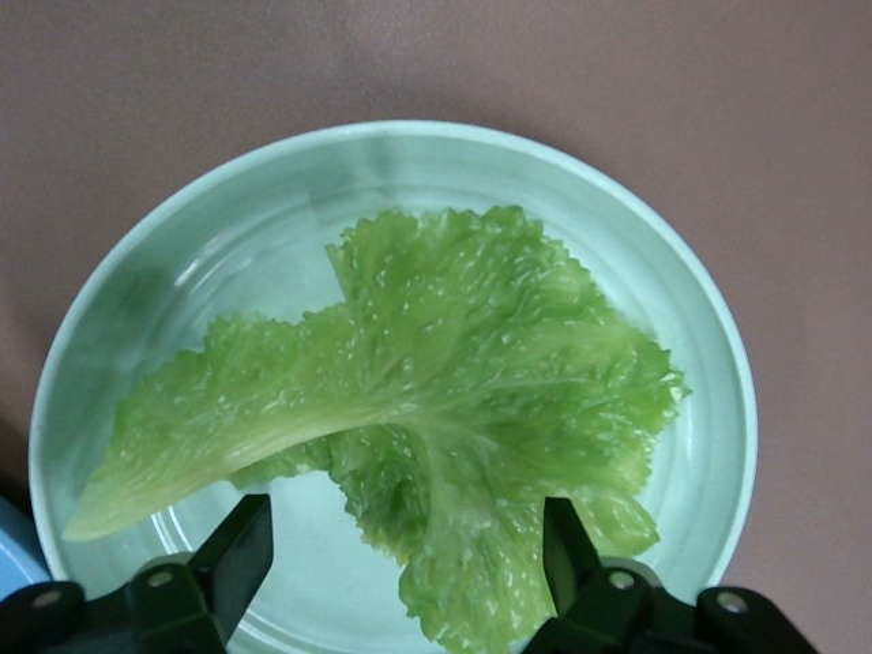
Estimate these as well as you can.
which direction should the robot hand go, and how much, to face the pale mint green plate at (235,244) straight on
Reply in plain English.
0.043 metres left and 0.087 metres up to line up with the pale mint green plate at (235,244).
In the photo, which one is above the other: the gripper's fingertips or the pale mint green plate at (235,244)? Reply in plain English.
The pale mint green plate at (235,244) appears above the gripper's fingertips in the photo.
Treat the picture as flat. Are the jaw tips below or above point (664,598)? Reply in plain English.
In the picture, the jaw tips are above point (664,598).
